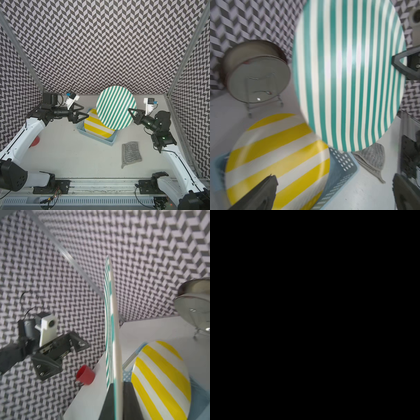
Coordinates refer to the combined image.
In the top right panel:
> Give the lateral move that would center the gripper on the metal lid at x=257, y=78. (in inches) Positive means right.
-8
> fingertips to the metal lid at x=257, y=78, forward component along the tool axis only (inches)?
12
